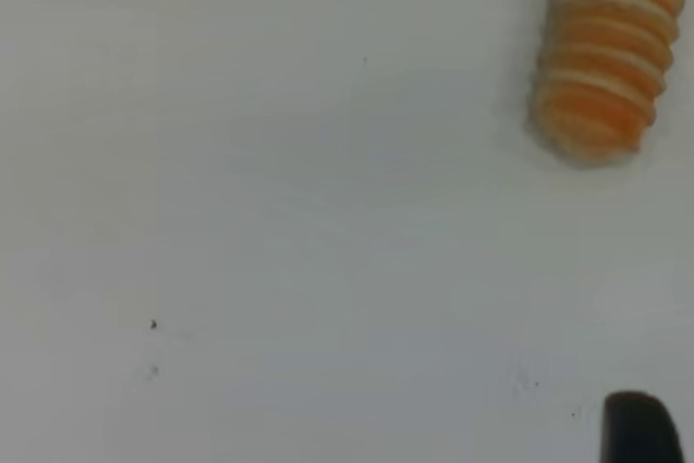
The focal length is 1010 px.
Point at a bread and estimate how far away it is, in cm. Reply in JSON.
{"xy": [617, 0], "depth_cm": 48.1}
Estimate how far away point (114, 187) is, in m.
0.48
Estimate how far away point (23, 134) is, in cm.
48.3
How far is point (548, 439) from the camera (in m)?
0.45
